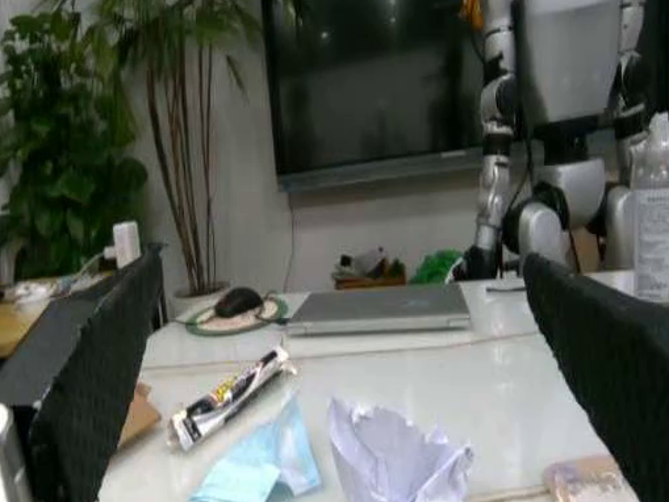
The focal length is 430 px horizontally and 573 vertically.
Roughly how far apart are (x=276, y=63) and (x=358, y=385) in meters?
2.182

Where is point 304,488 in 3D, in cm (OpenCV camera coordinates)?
(-2.8, 16.6, 39.4)

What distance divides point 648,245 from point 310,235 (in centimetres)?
213.9

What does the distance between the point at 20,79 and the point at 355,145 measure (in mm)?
2023

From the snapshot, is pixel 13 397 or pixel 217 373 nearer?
pixel 13 397

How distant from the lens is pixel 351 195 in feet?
8.686

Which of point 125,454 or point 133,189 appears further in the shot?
point 133,189

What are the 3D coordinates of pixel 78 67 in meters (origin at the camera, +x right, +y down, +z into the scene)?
(-1.536, -0.827, 2.425)

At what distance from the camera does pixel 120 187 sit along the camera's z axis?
8.416 ft

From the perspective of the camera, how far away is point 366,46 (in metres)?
2.386

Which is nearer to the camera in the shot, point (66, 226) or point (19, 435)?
point (19, 435)

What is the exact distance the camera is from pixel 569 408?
0.474 meters

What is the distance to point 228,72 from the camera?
8.818ft

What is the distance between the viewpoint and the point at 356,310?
788mm

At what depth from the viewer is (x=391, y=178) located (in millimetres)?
2454

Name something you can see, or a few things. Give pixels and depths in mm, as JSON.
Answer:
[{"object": "tissues", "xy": [394, 467], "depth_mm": 327}]

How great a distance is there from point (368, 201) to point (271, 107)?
28.55 inches

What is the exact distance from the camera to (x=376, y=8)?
2351mm
